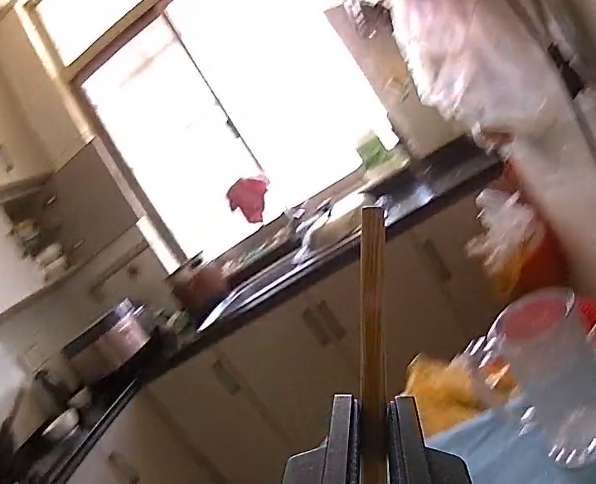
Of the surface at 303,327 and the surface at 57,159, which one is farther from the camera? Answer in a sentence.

The surface at 57,159 is the more distant one.

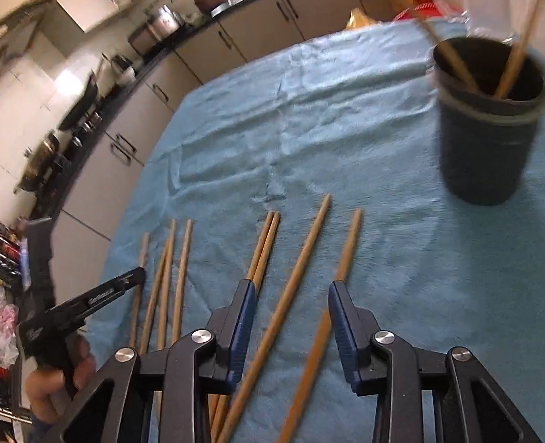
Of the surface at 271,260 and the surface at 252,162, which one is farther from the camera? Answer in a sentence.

The surface at 252,162 is the more distant one.

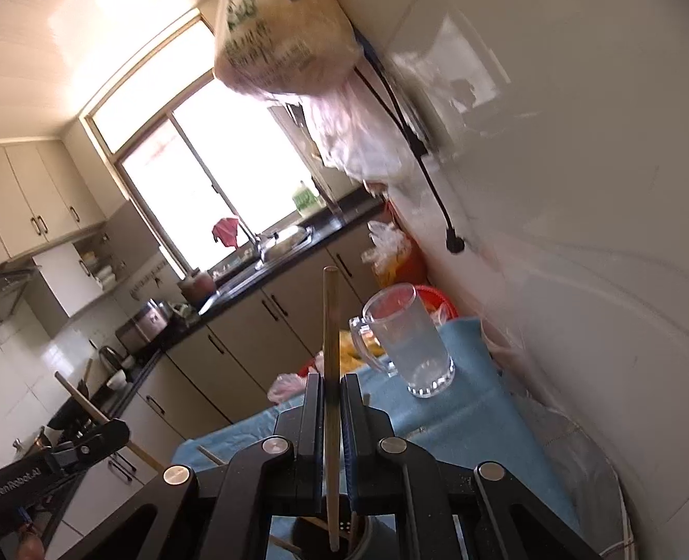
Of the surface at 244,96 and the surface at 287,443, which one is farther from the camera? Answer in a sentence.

The surface at 244,96 is the more distant one.

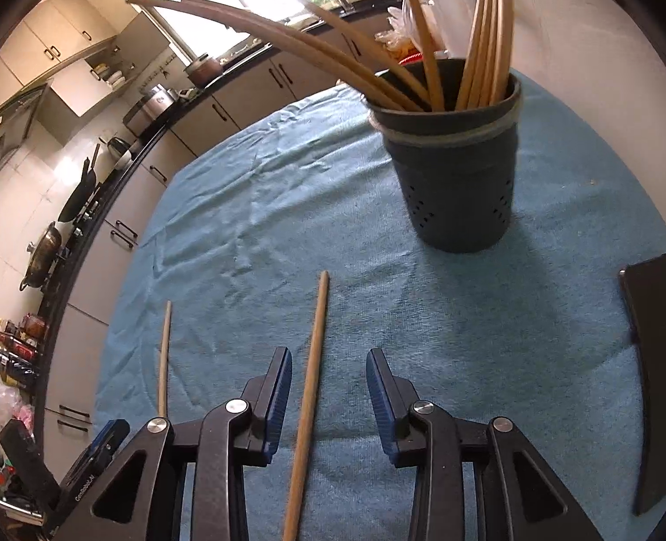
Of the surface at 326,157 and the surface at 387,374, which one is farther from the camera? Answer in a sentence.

The surface at 326,157 is the more distant one.

